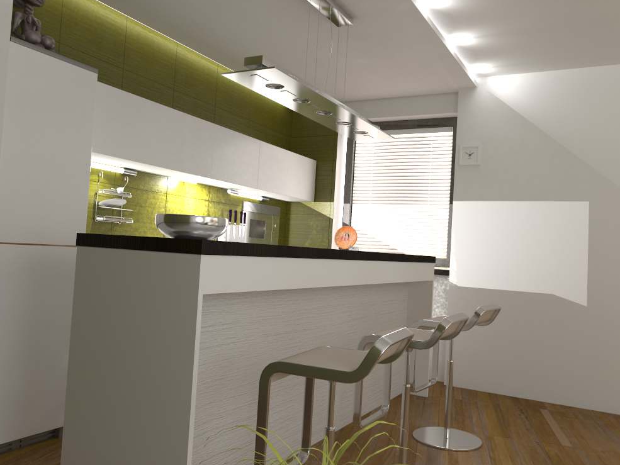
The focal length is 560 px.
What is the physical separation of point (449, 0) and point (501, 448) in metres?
2.79

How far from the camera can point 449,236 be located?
530 centimetres

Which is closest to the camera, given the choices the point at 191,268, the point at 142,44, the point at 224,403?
the point at 191,268

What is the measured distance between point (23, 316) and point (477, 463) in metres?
2.55

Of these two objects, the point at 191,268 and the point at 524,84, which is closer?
the point at 191,268

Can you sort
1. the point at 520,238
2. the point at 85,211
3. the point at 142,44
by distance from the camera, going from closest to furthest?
1. the point at 85,211
2. the point at 142,44
3. the point at 520,238

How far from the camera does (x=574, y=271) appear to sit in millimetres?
4530

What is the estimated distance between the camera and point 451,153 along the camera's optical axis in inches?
211

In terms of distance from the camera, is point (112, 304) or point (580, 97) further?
point (580, 97)

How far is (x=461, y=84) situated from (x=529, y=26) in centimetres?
110

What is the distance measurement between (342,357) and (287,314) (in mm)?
946

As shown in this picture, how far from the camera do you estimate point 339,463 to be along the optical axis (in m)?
2.97

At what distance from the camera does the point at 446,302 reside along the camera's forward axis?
202 inches

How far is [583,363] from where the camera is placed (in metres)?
4.46

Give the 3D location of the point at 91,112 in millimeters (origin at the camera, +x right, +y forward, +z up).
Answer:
(-1244, 3168, 681)

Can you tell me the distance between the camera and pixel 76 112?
308 centimetres

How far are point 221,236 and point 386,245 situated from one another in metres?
1.73

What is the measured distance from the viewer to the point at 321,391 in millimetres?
3310

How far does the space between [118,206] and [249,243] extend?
2075 mm

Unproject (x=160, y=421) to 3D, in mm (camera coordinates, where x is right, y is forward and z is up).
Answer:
(-544, 2026, -685)

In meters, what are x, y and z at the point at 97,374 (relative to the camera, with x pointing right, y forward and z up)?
(-0.83, 2.19, -0.56)

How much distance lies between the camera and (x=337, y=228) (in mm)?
5829
